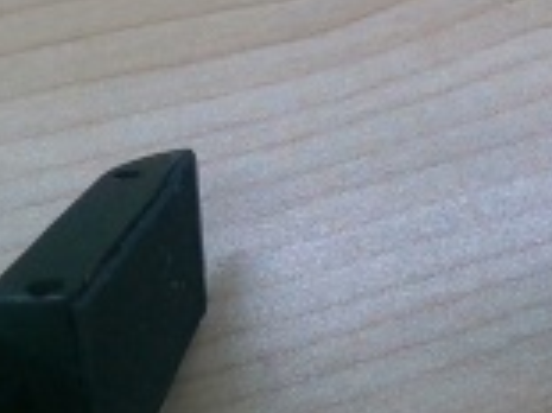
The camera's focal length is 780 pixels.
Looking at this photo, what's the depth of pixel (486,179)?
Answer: I'd estimate 11.5 centimetres.
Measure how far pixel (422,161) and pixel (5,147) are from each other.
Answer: Somewhere around 6.4 centimetres.
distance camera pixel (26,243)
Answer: That's 11.8 centimetres.
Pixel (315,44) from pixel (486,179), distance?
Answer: Just about 3.7 centimetres.
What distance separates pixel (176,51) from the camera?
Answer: The depth is 13.1 centimetres.
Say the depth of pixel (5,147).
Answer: It's roughly 12.6 centimetres from the lens.
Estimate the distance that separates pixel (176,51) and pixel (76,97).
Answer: 1.8 centimetres
